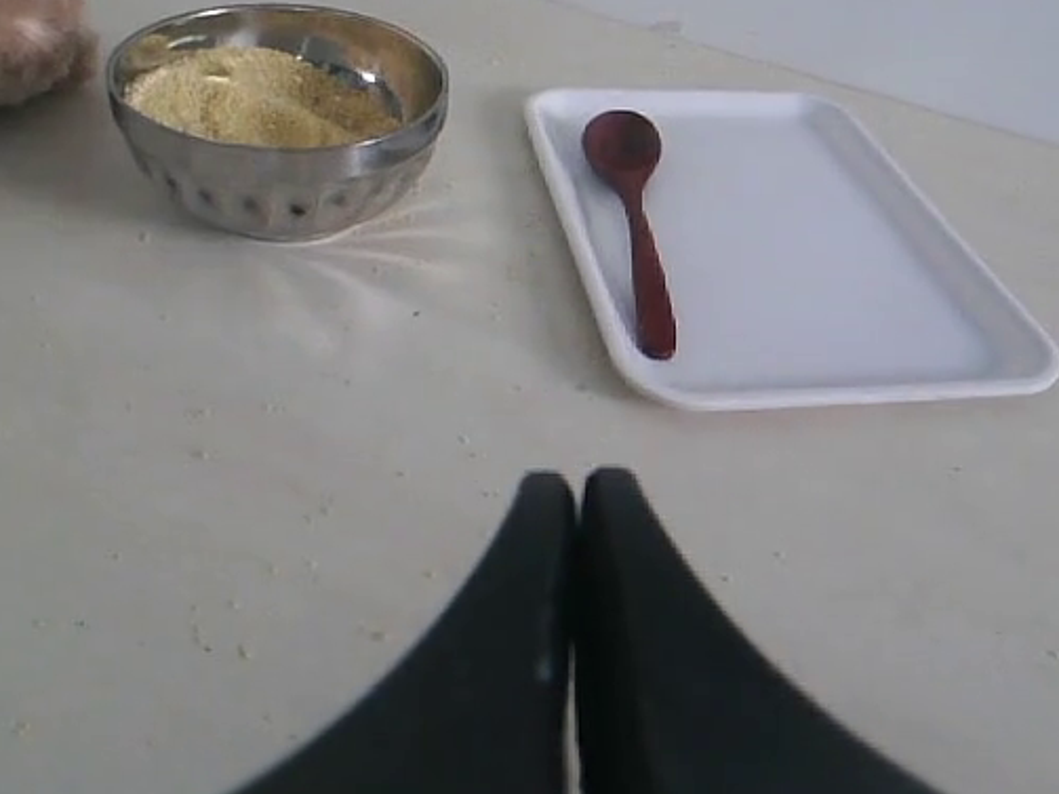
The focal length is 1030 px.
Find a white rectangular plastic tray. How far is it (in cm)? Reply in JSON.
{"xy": [824, 289], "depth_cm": 47.5}
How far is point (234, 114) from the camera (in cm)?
44.4
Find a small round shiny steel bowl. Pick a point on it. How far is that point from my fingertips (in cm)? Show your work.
Where the fingertips would meet: pixel (582, 543), depth ≈ 12.0 cm
Small round shiny steel bowl: pixel (270, 194), depth ≈ 39.9 cm
Ahead = object depth − fingertip depth = 39.9 − 12.0 = 27.9 cm
Right of the fingertips ≈ -12.1 cm
Down from the fingertips ≈ -6.0 cm
Distance = √(ahead² + right² + down²) = √(27.9² + (-12.1)² + (-6.0)²) = 31.0 cm
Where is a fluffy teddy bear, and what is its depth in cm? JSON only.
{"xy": [5, 36], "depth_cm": 44.8}
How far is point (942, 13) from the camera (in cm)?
61.8
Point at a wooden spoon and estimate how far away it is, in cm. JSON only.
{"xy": [622, 144], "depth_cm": 53.5}
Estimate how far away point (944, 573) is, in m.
0.35
